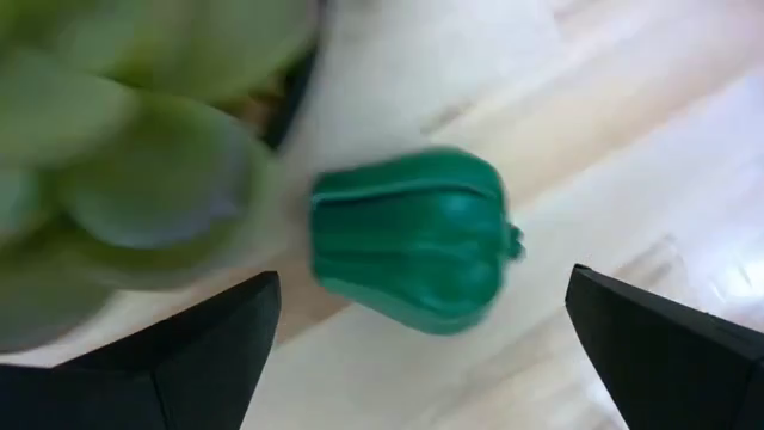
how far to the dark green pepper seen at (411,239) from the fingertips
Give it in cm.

about 2.2cm

